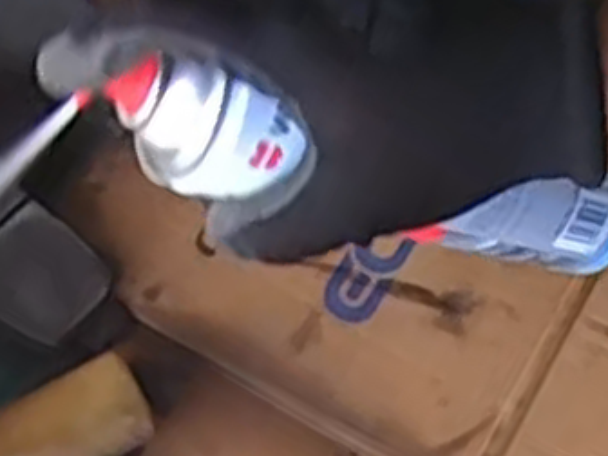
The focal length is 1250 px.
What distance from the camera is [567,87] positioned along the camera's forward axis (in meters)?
0.375

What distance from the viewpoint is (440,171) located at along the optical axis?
391mm

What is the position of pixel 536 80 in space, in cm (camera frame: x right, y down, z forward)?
(7.0, -4.4, 37.6)

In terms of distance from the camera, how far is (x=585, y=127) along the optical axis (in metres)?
0.378

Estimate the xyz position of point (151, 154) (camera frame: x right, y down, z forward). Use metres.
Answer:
(-0.050, -0.024, 0.421)

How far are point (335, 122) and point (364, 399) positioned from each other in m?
0.237

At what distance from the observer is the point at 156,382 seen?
59.8cm

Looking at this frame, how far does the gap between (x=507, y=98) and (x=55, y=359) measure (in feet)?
0.969

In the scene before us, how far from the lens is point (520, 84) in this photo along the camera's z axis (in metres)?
0.376

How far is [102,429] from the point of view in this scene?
55.3 centimetres

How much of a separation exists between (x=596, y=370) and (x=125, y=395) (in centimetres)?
22.5

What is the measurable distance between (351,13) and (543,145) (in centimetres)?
7.1

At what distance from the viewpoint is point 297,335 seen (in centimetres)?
60.6

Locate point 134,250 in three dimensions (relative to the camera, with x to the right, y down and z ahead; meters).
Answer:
(-0.082, 0.012, 0.619)

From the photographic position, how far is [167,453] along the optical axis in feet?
1.901

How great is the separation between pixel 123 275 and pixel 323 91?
0.861 ft

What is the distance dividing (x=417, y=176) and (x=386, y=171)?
1.0 centimetres

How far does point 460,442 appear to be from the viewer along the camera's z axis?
57.8cm
